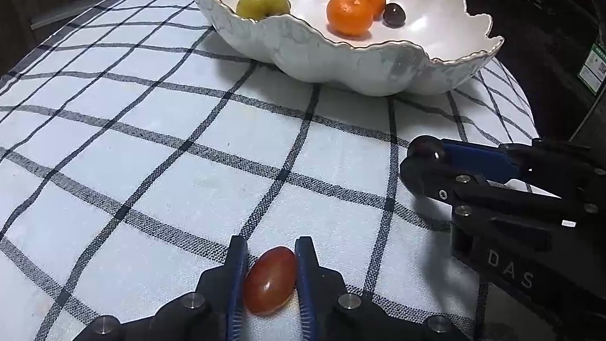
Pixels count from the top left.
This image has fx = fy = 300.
Turn this picture upside down. Is the reddish oval fruit at (269,283) then on the right or left of the small dark plum-coloured fruit at (393,15)? Answer: right
If you were aiming the camera, would you swing it right or left to put the checked cloth at (103,176) dead centre? Answer: left
If the camera focused exactly on the small dark plum-coloured fruit at (393,15), would the reddish oval fruit at (269,283) be blurred because it lies behind the focus or in front of the focus? Answer: in front of the focus
If this image were projected onto a thin screen and watched from in front of the screen, would the small dark plum-coloured fruit at (393,15) appear to the left or right of the reddish oval fruit at (269,283)? Answer: right
